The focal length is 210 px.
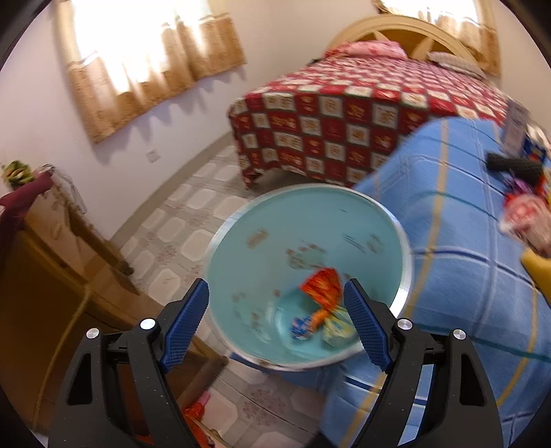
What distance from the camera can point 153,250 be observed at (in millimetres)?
1182

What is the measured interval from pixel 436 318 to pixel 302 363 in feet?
0.447

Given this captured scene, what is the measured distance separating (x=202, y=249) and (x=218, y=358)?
61.3cm

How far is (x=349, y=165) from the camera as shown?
32.56 inches

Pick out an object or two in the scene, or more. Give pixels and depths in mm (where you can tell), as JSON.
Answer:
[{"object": "red patterned cover", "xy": [344, 114], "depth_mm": 664}, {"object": "light blue bin", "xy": [262, 262], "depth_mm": 331}, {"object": "blue-cloth table", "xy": [458, 276]}, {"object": "wooden cabinet", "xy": [45, 262]}, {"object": "yellowish wrapper", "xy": [339, 329], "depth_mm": 316}]

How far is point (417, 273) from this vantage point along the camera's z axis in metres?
0.187

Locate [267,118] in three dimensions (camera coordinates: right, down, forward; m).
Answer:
(-0.037, -0.489, 0.872)

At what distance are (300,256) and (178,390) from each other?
2.044ft

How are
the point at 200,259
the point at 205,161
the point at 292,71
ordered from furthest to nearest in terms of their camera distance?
the point at 292,71, the point at 205,161, the point at 200,259

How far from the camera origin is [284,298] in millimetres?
401

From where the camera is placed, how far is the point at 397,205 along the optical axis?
297 millimetres

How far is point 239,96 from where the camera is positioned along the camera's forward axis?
6.060 feet

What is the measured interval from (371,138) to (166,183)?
149.0cm

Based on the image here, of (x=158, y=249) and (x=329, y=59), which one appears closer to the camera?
(x=158, y=249)

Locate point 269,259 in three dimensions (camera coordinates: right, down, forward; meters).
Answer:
(-0.011, 0.054, 0.343)

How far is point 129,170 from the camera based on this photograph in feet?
4.029

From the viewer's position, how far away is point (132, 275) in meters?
1.082

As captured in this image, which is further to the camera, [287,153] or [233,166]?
[233,166]
